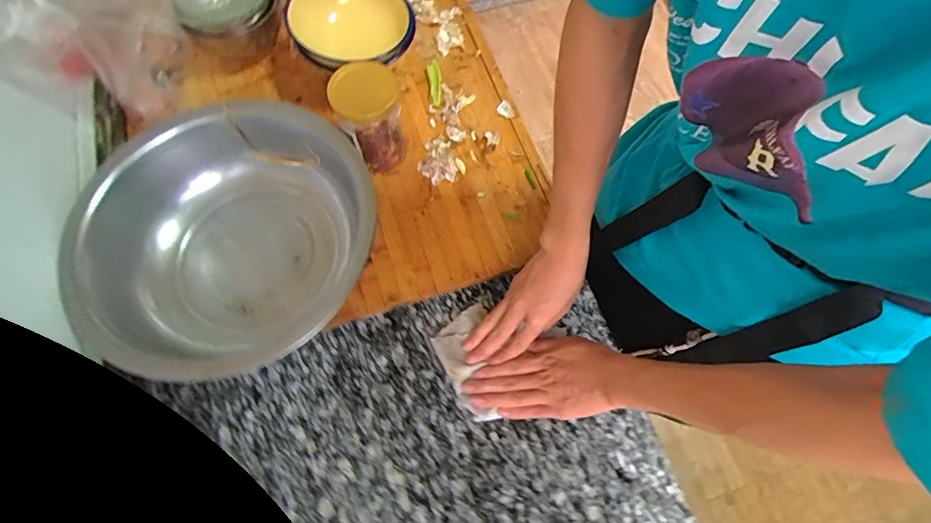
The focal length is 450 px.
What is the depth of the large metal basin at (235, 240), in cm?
55.8
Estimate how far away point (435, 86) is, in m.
0.700
